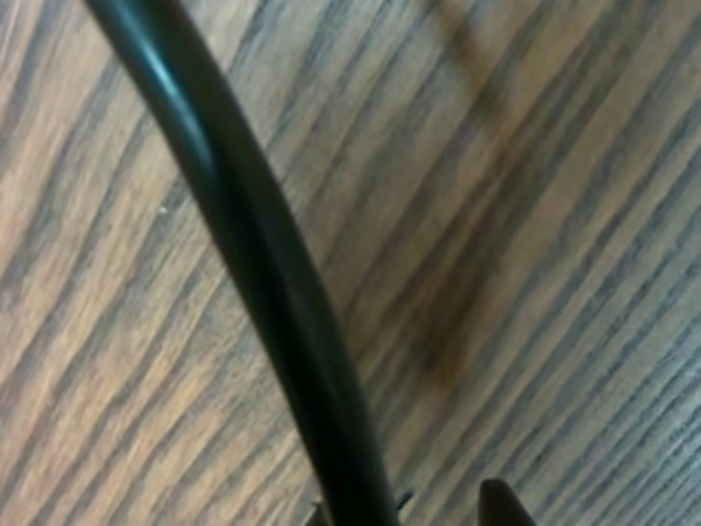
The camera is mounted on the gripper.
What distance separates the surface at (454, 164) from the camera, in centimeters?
I'd say 10.1 centimeters.
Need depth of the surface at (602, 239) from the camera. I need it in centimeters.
The depth is 9.9 centimeters.
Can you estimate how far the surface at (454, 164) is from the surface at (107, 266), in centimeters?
About 6.1 centimeters.
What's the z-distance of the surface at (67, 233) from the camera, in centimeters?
12.4 centimeters, roughly.
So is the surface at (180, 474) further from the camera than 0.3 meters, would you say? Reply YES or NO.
NO
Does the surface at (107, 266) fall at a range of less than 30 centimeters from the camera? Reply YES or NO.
YES
